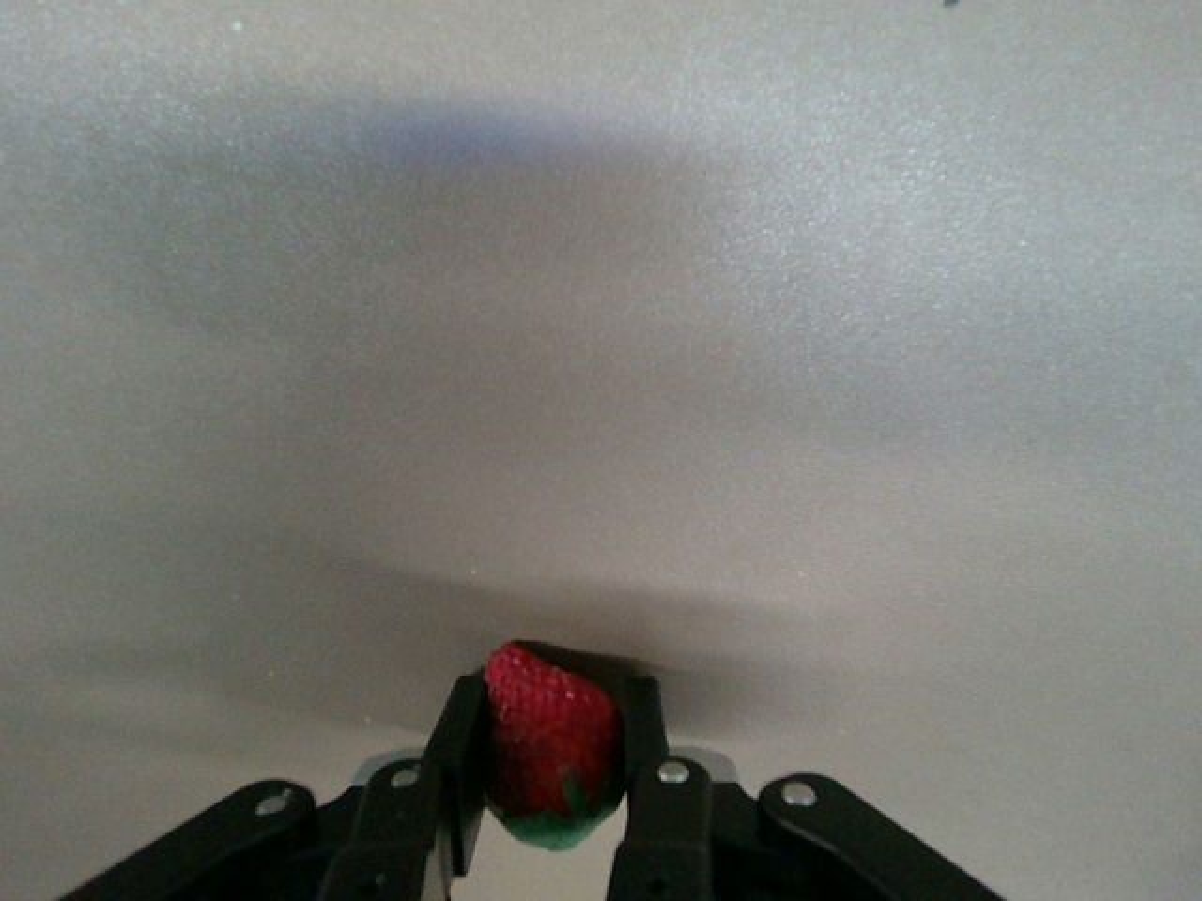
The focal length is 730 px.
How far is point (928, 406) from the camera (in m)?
0.14
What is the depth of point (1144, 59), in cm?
11.6
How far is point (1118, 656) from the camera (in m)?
0.15
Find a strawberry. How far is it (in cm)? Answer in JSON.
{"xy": [556, 727], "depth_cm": 13.4}
